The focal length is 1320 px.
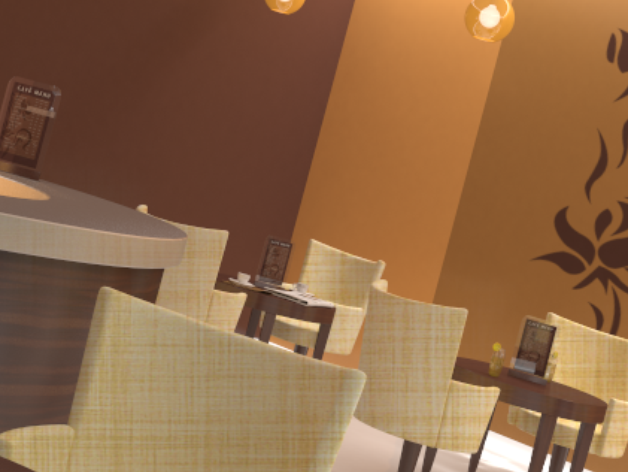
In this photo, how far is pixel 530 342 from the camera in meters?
7.16

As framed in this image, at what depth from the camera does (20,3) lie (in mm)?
8027

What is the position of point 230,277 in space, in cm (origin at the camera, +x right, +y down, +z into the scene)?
(-54, 26, 856)

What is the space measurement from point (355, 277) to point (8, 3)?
3.06m

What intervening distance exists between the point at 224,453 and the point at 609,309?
5.74 meters

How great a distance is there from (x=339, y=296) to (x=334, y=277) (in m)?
0.14

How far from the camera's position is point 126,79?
29.4 feet

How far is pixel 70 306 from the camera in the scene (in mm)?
3915

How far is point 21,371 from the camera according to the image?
381 cm

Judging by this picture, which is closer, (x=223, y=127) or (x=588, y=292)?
(x=588, y=292)

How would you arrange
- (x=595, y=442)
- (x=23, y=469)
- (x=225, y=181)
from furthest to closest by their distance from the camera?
(x=225, y=181) → (x=595, y=442) → (x=23, y=469)

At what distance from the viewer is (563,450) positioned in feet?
25.4

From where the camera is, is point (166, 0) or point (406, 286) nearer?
point (166, 0)

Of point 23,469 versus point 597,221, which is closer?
point 23,469

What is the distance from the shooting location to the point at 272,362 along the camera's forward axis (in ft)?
10.7

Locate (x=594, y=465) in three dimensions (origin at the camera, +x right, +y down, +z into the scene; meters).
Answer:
(1.76, 1.44, 8.51)

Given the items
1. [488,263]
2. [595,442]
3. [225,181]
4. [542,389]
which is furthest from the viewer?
[225,181]

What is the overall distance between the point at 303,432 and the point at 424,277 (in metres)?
6.57

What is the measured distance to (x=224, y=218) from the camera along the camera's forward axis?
10.00 meters

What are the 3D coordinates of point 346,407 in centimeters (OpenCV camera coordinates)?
(7, 38, 298)

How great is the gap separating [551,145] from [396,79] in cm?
153

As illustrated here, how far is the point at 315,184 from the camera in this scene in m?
10.5

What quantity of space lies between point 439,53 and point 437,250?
4.87 ft
